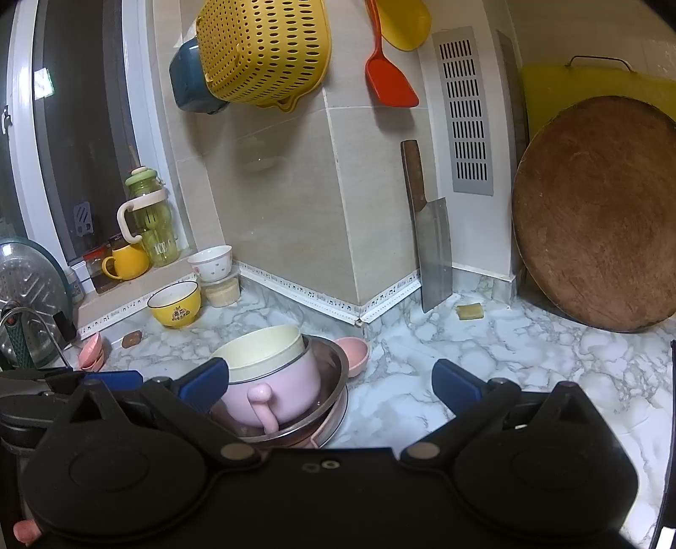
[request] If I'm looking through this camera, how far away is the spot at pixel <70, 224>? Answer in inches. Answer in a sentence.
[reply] The z-distance from the camera to the spot at pixel <70, 224> is 23.3 in.
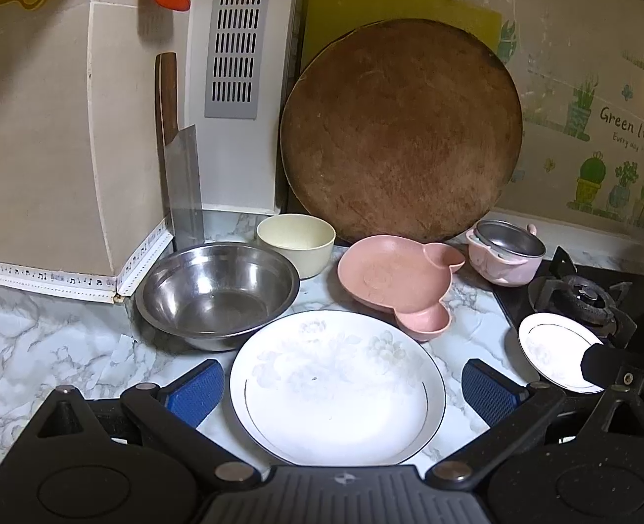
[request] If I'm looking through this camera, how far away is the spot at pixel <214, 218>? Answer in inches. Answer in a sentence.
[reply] The z-distance from the camera to the spot at pixel <214, 218> is 23.5 in.
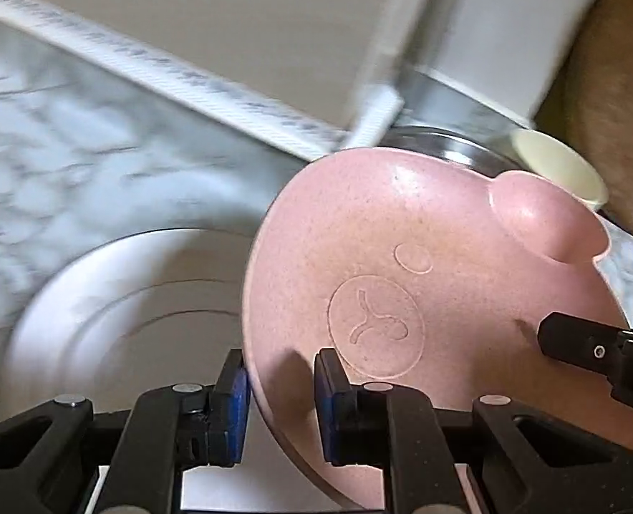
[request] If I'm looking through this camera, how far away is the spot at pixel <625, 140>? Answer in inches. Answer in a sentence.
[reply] The z-distance from the camera to the spot at pixel <625, 140> is 20.3 in.
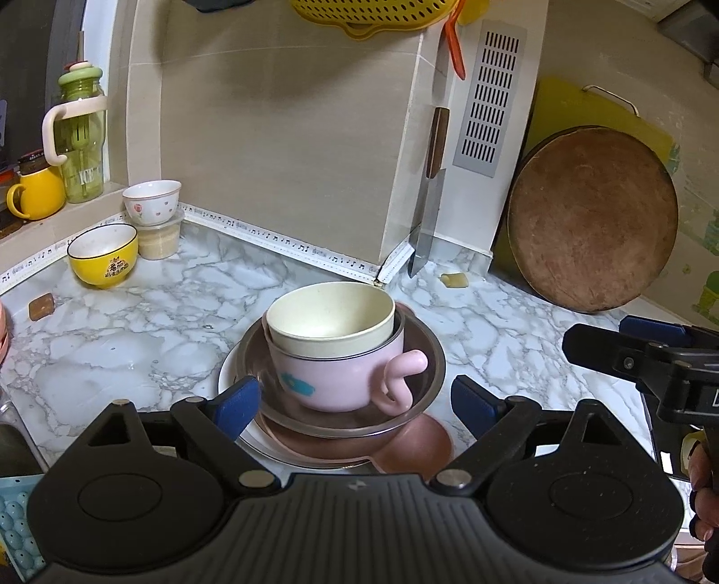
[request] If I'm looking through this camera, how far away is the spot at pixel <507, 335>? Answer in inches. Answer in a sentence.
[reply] The z-distance from the camera to the spot at pixel <507, 335> is 20.4 in.
